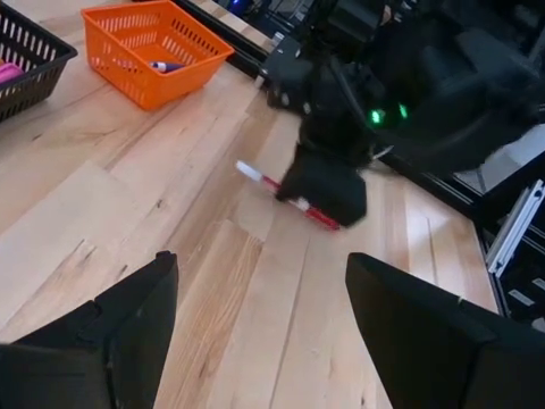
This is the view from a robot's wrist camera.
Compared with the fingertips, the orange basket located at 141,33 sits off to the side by 13 centimetres to the left.
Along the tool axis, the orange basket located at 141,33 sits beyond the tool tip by 40 centimetres.
